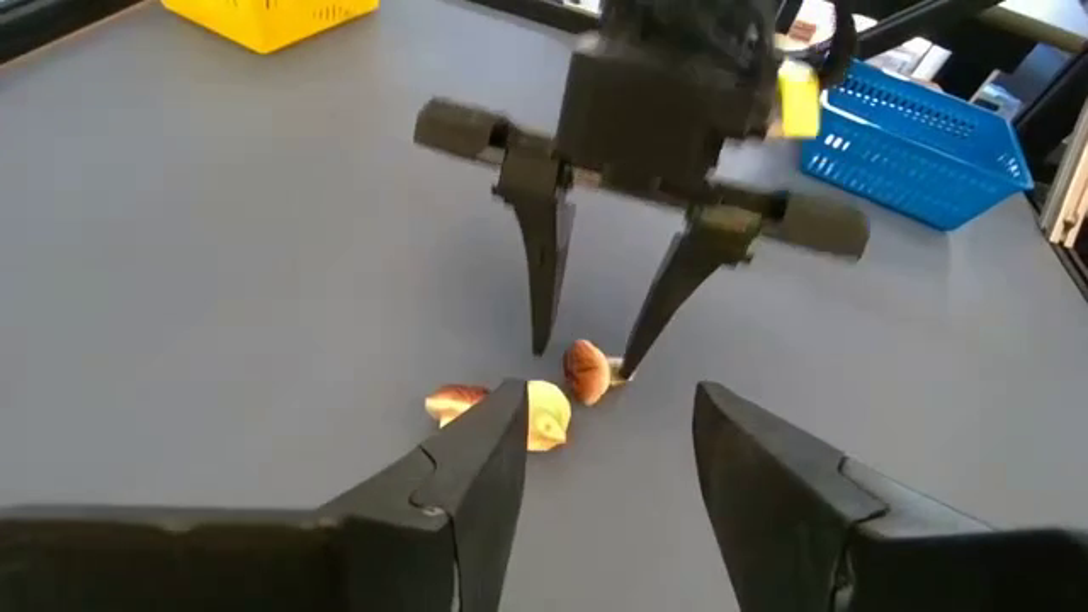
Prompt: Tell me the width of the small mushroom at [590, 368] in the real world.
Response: 20 mm

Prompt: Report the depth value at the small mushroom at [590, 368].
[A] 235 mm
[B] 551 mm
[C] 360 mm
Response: A

